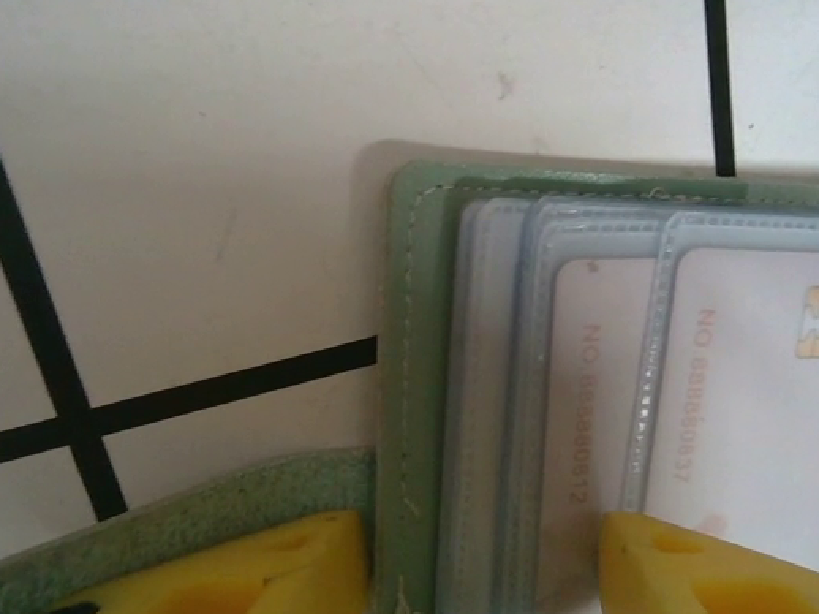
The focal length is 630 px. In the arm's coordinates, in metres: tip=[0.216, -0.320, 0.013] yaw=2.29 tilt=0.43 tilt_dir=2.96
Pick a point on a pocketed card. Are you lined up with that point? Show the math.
Pocketed card: at (577, 467)
Going straight down, the gripper lands at: (479, 540)
Offset right in the image ≈ 0.013 m
Offset up in the image ≈ 0.012 m
Image right, in the arm's axes = (cos(yaw), sin(yaw)) = (cos(2.29), sin(2.29)) = (-0.659, 0.752)
Image up, in the arm's axes = (-sin(yaw), cos(yaw)) = (-0.752, -0.659)
Move = offset right * image right + offset up * image up = 0.013 * (-0.659, 0.752) + 0.012 * (-0.752, -0.659) = (-0.018, 0.002) m
Goal = tip + move = (0.216, -0.320) + (-0.018, 0.002) = (0.198, -0.318) m
Distance to move = sqrt((-0.018)^2 + 0.002^2) = 0.018 m
Lined up (within 0.02 m)? 0.018 < 0.02, so yes
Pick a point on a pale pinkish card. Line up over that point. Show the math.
Pale pinkish card: at (805, 386)
Going straight down, the gripper lands at: (479, 540)
Offset right in the image ≈ 0.052 m
Offset up in the image ≈ 0.021 m
Image right, in the arm's axes = (cos(yaw), sin(yaw)) = (cos(2.29), sin(2.29)) = (-0.659, 0.752)
Image up, in the arm's axes = (-sin(yaw), cos(yaw)) = (-0.752, -0.659)
Move = offset right * image right + offset up * image up = 0.052 * (-0.659, 0.752) + 0.021 * (-0.752, -0.659) = (-0.050, 0.025) m
Goal = tip + move = (0.216, -0.320) + (-0.050, 0.025) = (0.166, -0.295) m
Distance to move = sqrt((-0.050)^2 + 0.025^2) = 0.056 m
Lined up already (within 0.02 m)? 0.056 >= 0.02, so no
